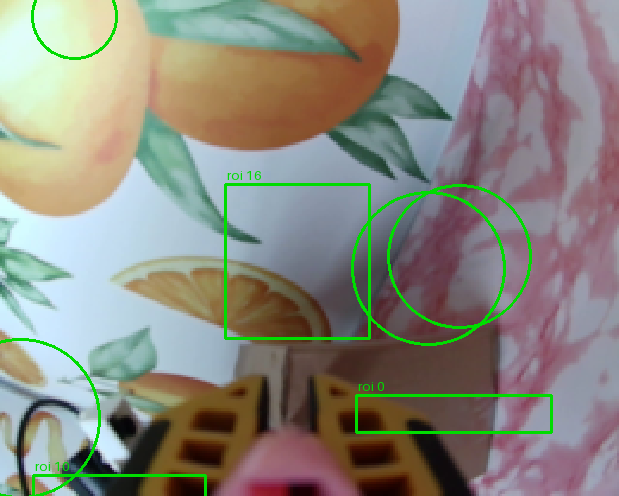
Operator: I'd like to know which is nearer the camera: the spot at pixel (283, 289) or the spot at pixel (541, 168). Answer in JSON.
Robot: {"estimate": "spot at pixel (541, 168)"}
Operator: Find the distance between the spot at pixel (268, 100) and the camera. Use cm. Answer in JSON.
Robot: {"estimate_cm": 28.5}
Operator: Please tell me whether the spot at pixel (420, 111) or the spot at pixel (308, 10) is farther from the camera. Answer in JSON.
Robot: {"estimate": "spot at pixel (420, 111)"}
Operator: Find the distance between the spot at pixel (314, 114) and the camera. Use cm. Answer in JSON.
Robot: {"estimate_cm": 29.7}
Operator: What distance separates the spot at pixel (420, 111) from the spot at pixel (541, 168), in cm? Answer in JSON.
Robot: {"estimate_cm": 15.7}
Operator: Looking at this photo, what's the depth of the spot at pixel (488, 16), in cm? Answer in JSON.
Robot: {"estimate_cm": 21.2}
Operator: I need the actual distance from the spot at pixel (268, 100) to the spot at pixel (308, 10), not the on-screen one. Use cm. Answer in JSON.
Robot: {"estimate_cm": 9.8}
